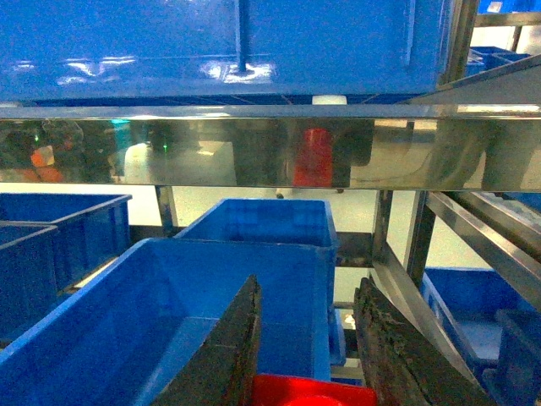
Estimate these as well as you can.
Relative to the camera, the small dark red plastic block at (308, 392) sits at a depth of 70 mm.
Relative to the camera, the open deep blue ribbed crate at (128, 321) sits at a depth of 542 mm.
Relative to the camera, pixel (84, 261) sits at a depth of 893 mm.
